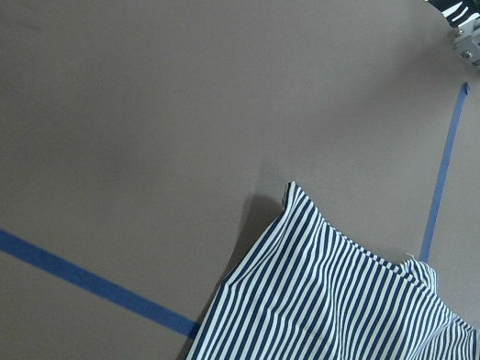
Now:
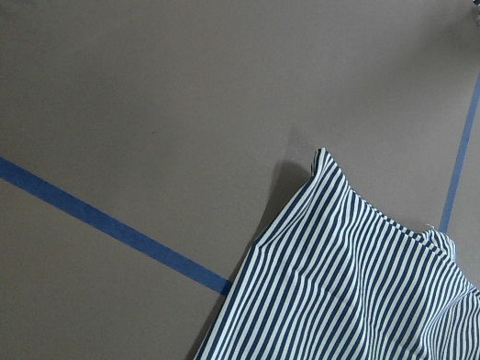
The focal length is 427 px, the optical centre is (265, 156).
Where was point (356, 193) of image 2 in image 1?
[330, 225]
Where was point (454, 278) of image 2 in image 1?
[436, 309]
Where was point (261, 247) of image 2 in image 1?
[230, 285]
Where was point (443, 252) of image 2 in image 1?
[423, 282]
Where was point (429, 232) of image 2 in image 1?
[408, 263]
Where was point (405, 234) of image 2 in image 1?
[382, 266]
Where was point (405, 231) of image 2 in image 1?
[382, 263]
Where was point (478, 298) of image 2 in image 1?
[462, 327]
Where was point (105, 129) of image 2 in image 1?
[65, 170]
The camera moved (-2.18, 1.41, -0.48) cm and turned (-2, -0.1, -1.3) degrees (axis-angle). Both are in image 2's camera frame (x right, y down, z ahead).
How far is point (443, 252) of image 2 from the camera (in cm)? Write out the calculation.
Same point in image 1: (423, 282)
Lens distortion: small
Without the rotation = (423, 282) rotated by (2, 0.1, 1.3) degrees = (420, 270)
Disparity in x = 420 − 443 = -23 px
Pixels from centre = 420 − 265 = 155 px
Depth = (focal length × move right − pixels from centre × move ahead) ÷ disparity = (427 × (-2.18) − 155 × (-0.48)) ÷ (-23) = (-930.86 − (-74.4)) ÷ (-23) = -856.46 ÷ (-23) = 37.2 cm
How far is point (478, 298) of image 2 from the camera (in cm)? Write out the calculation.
Same point in image 1: (462, 327)
Lens distortion: small
Without the rotation = (462, 327) rotated by (2, 0.1, 1.3) degrees = (457, 314)
Disparity in x = 457 − 478 = -21 px
Pixels from centre = 457 − 265 = 192 px
Depth = (focal length × move right − pixels from centre × move ahead) ÷ disparity = (427 × (-2.18) − 192 × (-0.48)) ÷ (-21) = (-930.86 − (-92.16)) ÷ (-21) = -838.7 ÷ (-21) = 39.9 cm
